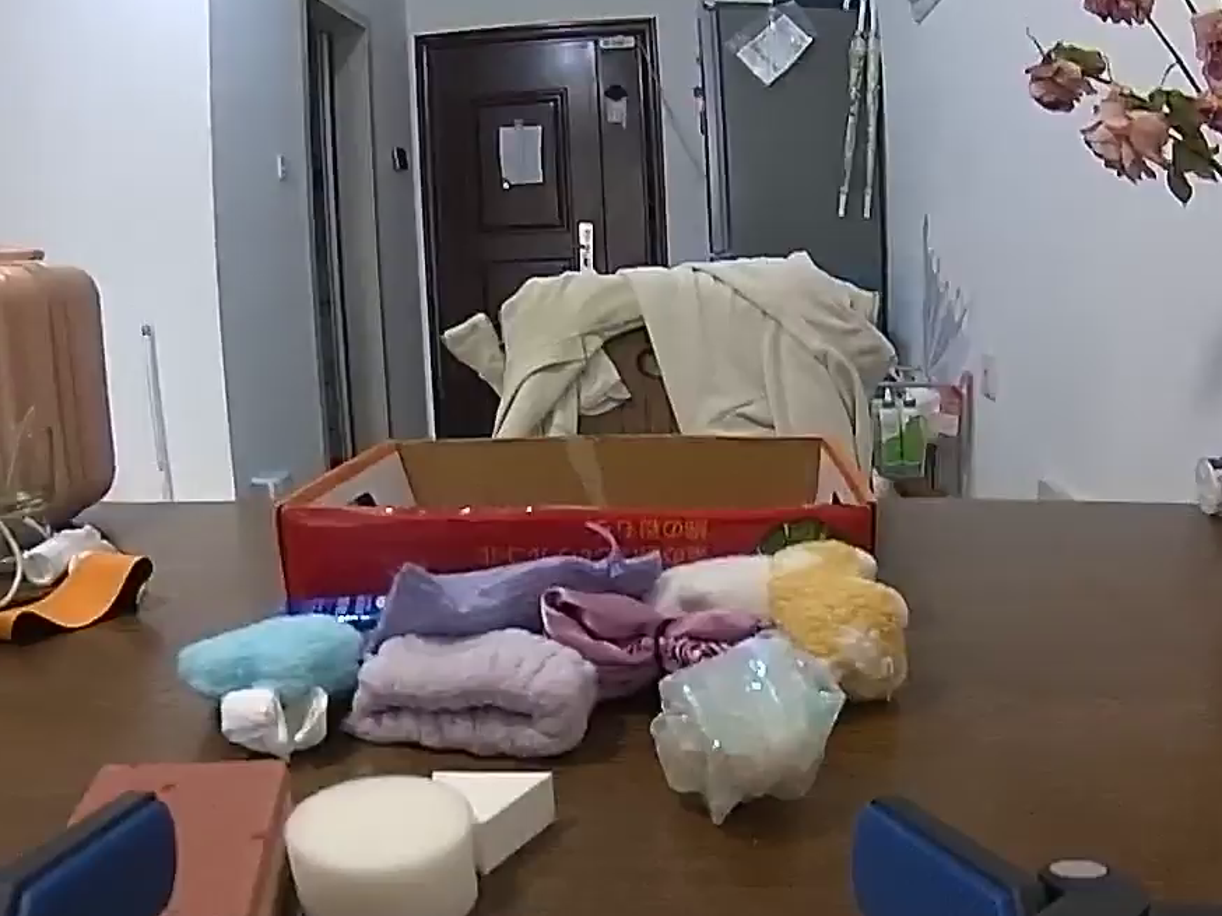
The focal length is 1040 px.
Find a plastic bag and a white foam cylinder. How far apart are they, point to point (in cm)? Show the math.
Plastic bag: at (743, 725), depth: about 34.4 cm
White foam cylinder: at (378, 852), depth: about 29.8 cm
Offset across the image: about 12.1 cm
Depth offset = 34.4 - 29.8 = 4.6 cm
Total distance = sqrt(offset across the image^2 + depth offset^2) = sqrt(12.1^2 + 4.6^2) = 12.9 cm
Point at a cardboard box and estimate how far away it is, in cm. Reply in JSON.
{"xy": [340, 529], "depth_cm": 56.2}
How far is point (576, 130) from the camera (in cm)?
462.8
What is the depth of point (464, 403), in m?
5.023
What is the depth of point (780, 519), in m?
0.517
